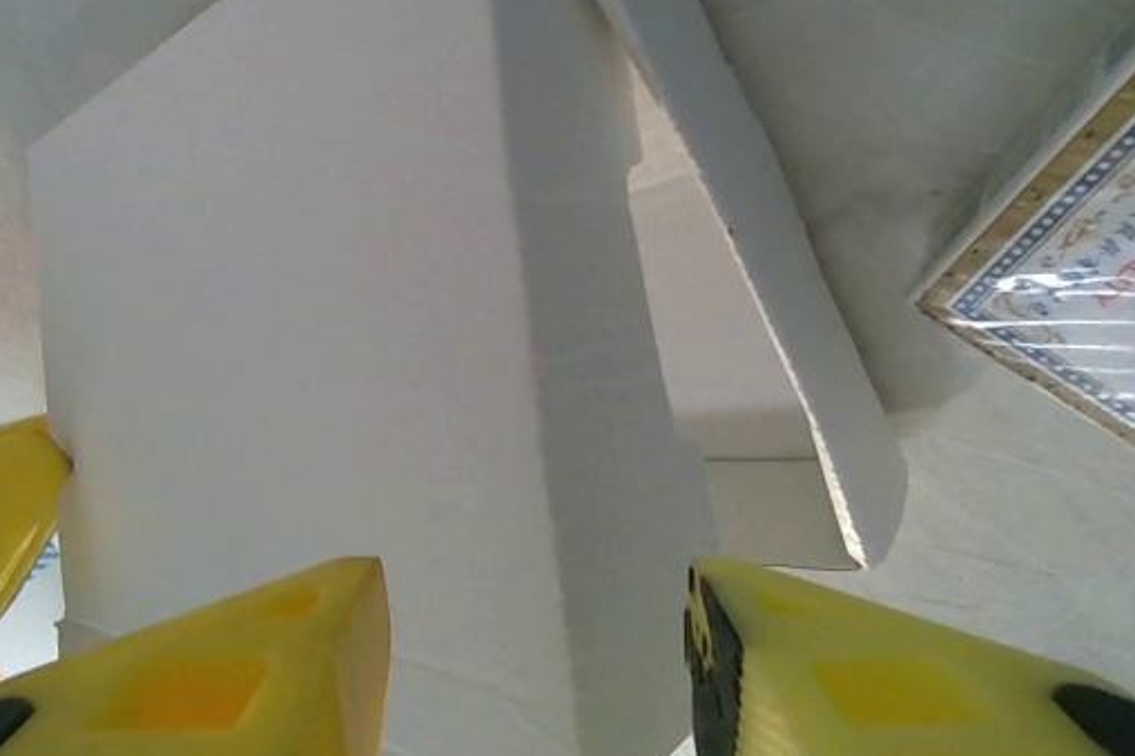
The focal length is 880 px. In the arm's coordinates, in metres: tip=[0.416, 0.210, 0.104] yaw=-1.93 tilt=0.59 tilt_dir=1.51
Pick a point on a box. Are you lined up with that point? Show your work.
Box: at (344, 282)
Where the gripper would land: (767, 269)
Error right in the image ≈ -0.059 m
Error up in the image ≈ -0.002 m
Image right, in the arm's axes = (cos(yaw), sin(yaw)) = (cos(-1.93), sin(-1.93)) = (-0.352, -0.936)
Image up, in the arm's axes = (-sin(yaw), cos(yaw)) = (0.936, -0.352)
Move = error right × image right + error up × image up = -0.059 × (-0.352, -0.936) + (-0.002) × (0.936, -0.352) = (0.019, 0.056) m
Goal = tip + move = (0.416, 0.210) + (0.019, 0.056) = (0.435, 0.266) m
Length of the move = √(0.019² + 0.056²) = 0.059 m
Lined up (within 0.02 m)? 0.059 ≥ 0.02, so no
